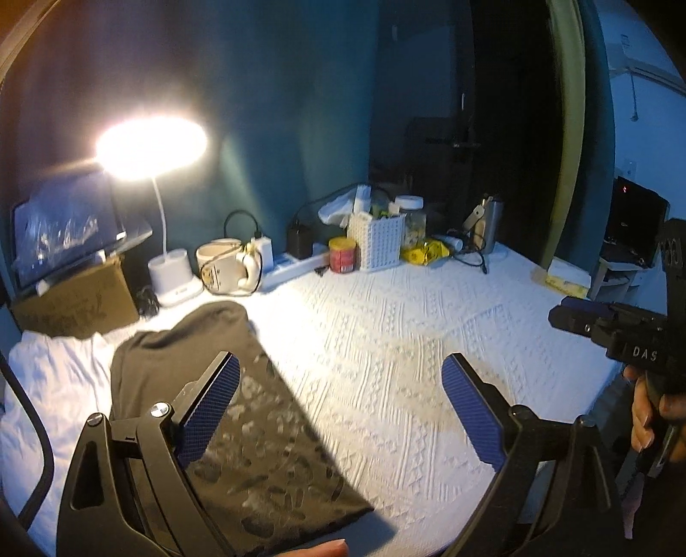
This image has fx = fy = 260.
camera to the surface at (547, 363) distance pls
Roughly 303 mm.
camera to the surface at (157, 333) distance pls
Roughly 316 mm.
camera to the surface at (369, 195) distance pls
Roughly 524 mm.
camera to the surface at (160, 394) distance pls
Roughly 234 mm.
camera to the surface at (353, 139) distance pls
Roughly 457 mm.
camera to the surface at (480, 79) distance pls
Roughly 556 mm.
